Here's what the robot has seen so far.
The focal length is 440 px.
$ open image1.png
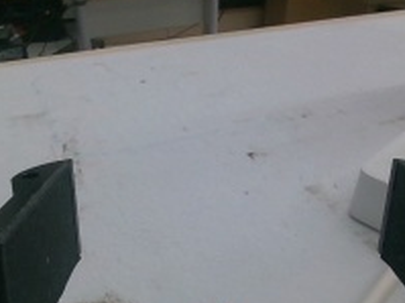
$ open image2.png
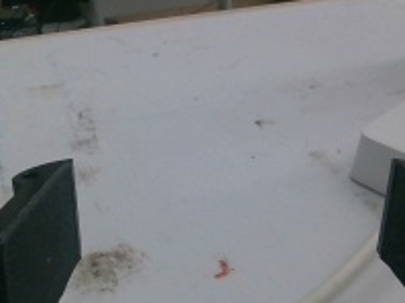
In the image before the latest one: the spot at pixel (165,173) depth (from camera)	27.5 cm.
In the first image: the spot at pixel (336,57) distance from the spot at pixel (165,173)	27.3 cm.
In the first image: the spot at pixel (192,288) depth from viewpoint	19.5 cm.
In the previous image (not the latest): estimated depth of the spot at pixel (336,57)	46.5 cm.
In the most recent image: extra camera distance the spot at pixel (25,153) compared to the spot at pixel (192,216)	4.9 cm.
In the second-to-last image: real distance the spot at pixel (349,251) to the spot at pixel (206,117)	16.4 cm.
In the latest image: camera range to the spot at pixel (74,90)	35.4 cm.
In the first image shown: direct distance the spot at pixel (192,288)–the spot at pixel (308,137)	16.3 cm.
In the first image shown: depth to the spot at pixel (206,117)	34.5 cm.
